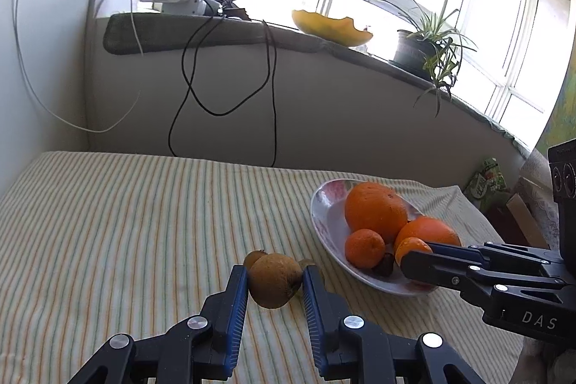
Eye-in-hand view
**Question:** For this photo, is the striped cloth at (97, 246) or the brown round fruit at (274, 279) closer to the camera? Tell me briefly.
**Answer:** The brown round fruit, it seems.

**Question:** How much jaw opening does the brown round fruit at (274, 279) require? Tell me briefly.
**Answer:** Just about 2.6 cm.

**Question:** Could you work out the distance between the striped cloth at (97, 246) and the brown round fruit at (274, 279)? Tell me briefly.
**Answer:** The distance is about 18.6 cm.

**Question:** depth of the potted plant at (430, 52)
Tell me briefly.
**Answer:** It's 45.1 cm away.

